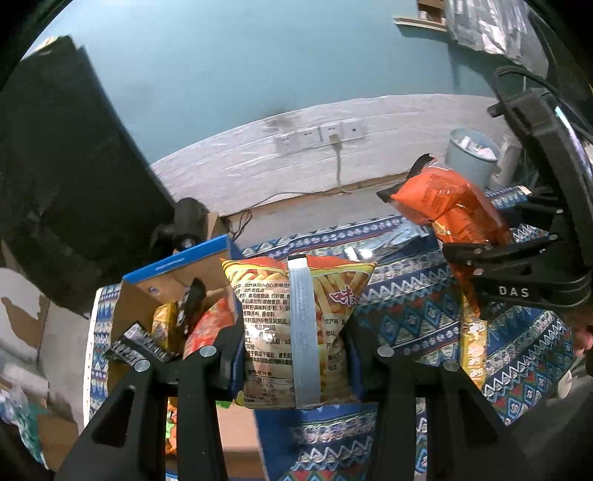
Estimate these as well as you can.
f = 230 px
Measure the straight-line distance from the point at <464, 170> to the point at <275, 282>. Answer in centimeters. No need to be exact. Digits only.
93
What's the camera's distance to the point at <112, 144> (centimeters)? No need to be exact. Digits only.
52
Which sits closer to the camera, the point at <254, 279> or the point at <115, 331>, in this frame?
point at <254, 279>
